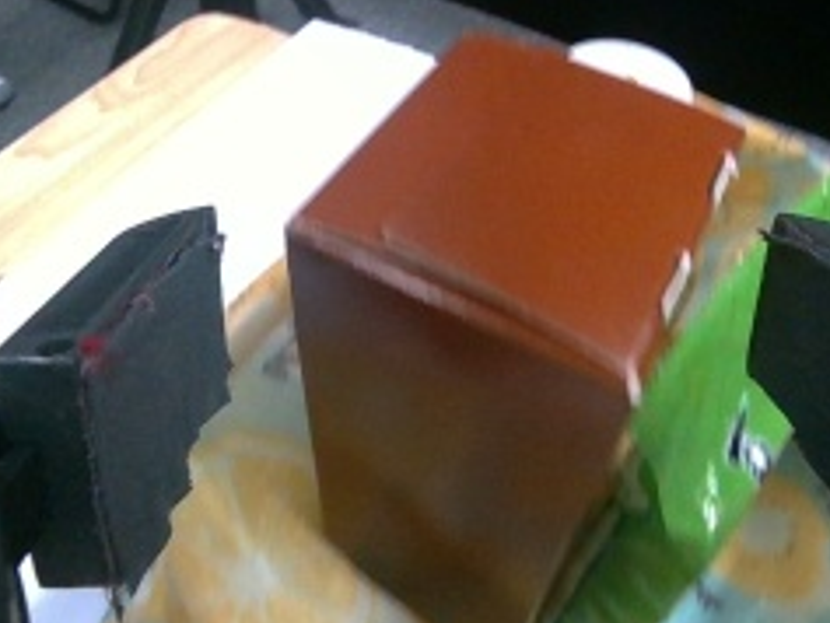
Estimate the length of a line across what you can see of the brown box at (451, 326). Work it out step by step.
Actual size: about 4.7 cm
Edge pixels: (289, 261), (636, 401)
Size in pixels = sqrt((636 - 289)^2 + (401 - 261)^2) = 374 px
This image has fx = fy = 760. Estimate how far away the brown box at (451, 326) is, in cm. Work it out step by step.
Depth = focal length * actual size / size in pixels = 760 * 4.7 / 374 = 9.6 cm
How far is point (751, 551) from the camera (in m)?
0.256
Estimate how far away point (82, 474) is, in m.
0.067
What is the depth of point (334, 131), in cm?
39.7
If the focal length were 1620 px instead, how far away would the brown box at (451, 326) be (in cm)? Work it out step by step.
Depth = focal length * actual size / size in pixels = 1620 * 4.7 / 374 = 20.4 cm
